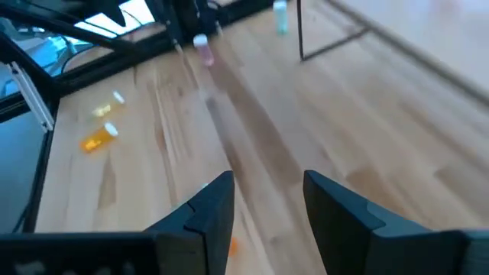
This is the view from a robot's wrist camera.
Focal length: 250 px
What's the left-right separation from the fingertips to the pink bottle located at (201, 44)?
=> 108 mm left or so.
Measure how far the yellow bottle located at (105, 134) is from the gripper's fingertips.
=> Distance is 439 mm.
How far does the arm still need to advance before the fingertips are even with the pink bottle located at (201, 44)?
=> 426 mm more.
